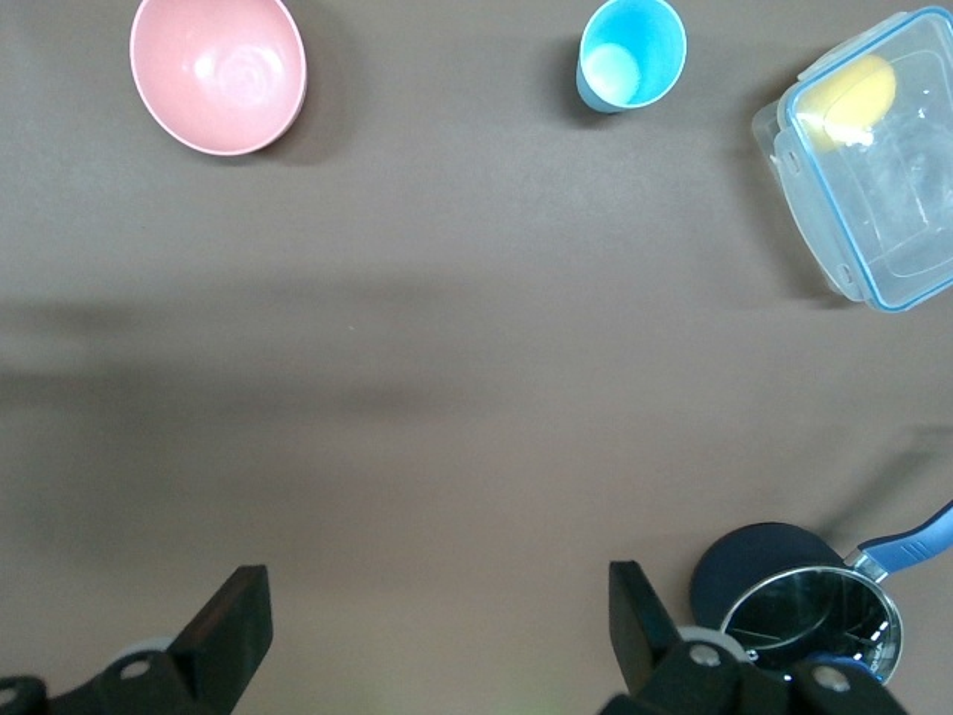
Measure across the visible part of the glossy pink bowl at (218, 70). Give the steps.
Physical span ≈ 13.1 cm
Edges: (134, 78), (306, 78)
Span in pixels = 306 - 134 = 172 px
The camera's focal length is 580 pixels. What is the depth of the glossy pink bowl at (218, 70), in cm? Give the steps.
Distance from the camera = focal length × physical span / span in pixels = 580 × 13.1 / 172 = 44.2 cm
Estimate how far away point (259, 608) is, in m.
0.143
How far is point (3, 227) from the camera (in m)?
0.520
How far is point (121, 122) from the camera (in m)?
0.499
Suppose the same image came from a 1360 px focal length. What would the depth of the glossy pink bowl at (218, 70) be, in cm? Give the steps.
Distance from the camera = focal length × physical span / span in pixels = 1360 × 13.1 / 172 = 103.6 cm
